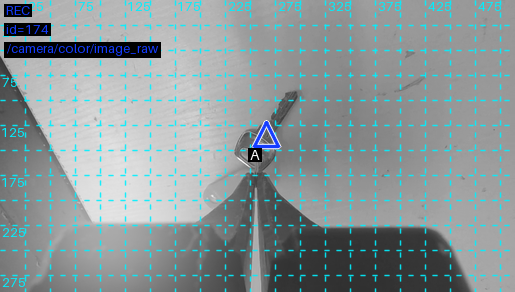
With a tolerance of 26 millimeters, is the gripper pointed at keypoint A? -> Yes
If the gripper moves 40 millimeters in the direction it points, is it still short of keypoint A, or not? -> No
